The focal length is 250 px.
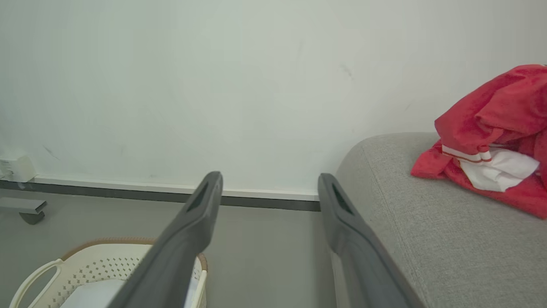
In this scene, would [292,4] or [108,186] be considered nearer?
[292,4]

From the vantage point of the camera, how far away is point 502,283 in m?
0.197

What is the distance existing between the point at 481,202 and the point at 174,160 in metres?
0.705

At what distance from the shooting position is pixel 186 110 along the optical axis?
0.644 m

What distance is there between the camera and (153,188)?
777mm

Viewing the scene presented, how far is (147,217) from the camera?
748mm

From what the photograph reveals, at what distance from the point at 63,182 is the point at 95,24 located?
1.812 feet

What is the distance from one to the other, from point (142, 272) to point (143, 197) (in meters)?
0.854

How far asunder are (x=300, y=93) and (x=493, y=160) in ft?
1.331

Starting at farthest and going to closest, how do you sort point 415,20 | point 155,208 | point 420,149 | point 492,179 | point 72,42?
point 155,208, point 72,42, point 415,20, point 420,149, point 492,179

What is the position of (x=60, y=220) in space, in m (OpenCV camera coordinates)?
(-0.664, 0.207, 0.728)

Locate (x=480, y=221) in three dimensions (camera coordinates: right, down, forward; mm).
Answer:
(225, 73, 254)

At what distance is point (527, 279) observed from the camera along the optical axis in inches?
7.64

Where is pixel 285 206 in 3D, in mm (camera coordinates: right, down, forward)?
(37, 164, 765)

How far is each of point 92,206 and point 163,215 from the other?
0.833 ft

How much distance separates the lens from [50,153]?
0.760 m

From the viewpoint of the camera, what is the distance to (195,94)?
0.621m

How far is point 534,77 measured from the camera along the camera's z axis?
0.235 meters

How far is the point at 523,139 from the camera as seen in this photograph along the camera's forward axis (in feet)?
0.862

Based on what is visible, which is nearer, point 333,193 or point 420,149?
point 333,193

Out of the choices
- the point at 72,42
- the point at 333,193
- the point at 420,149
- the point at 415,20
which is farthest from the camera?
the point at 72,42

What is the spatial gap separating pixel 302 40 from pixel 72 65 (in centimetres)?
58.1

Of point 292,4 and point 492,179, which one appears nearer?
point 492,179
